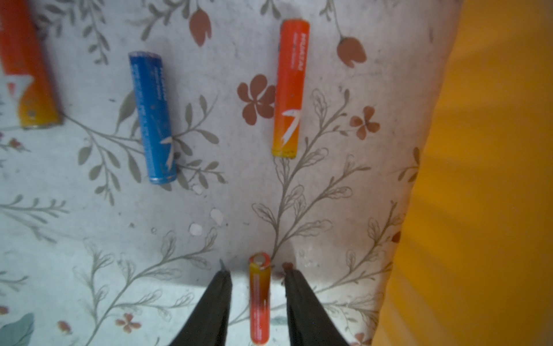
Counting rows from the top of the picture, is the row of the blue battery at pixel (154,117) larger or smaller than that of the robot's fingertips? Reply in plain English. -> The row number is smaller for the blue battery at pixel (154,117).
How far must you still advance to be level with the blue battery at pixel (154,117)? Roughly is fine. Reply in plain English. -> For the fingertips to be even with the blue battery at pixel (154,117), the arm must advance 1 cm.
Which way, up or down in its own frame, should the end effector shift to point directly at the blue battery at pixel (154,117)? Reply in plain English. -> In gripper coordinates, the vertical direction toward the blue battery at pixel (154,117) is up.
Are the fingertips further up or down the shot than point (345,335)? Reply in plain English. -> In the shot, the fingertips appear further up.
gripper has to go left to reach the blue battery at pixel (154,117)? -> yes
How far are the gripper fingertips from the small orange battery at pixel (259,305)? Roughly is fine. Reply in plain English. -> Measured from the fingertips, the small orange battery at pixel (259,305) is 1 cm away.
